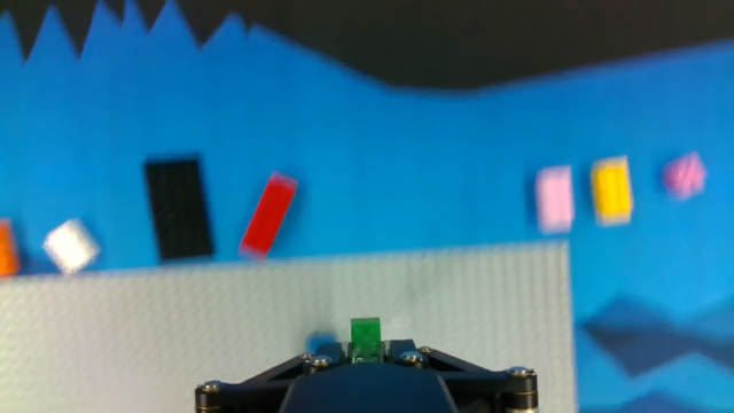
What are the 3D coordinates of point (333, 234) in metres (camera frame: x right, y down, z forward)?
(-0.023, 0.012, 0.308)

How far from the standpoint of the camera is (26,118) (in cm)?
29.8

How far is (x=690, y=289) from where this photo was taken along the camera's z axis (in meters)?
0.316

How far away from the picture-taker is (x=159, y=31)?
295mm

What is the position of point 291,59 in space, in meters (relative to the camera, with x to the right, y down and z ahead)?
(-0.046, -0.089, 0.298)

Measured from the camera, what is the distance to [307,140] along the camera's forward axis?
30.2 centimetres

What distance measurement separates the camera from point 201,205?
0.993 feet

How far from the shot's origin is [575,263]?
0.313 m

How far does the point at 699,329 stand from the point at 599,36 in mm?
188

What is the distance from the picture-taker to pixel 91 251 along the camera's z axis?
30.1 centimetres

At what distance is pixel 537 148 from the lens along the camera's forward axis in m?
0.305

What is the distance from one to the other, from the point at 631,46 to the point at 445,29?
0.108 meters

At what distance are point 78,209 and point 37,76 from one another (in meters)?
0.079

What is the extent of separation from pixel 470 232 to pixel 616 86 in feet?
0.391

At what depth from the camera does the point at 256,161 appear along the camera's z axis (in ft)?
0.994

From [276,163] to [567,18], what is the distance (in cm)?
18.7

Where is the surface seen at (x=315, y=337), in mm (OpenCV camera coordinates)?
(-33, 75, 313)

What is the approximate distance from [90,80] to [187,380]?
184mm
